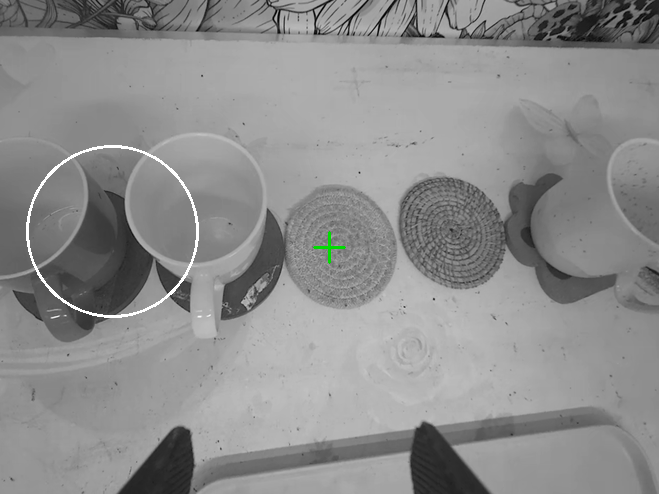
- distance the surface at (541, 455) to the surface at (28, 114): 54.0 cm
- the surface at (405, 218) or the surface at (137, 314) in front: the surface at (137, 314)
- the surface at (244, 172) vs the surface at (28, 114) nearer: the surface at (244, 172)
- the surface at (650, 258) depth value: 28.3 cm
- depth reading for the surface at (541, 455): 31.2 cm
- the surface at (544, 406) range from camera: 32.8 cm
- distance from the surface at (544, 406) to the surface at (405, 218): 19.6 cm
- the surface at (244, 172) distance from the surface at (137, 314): 15.1 cm
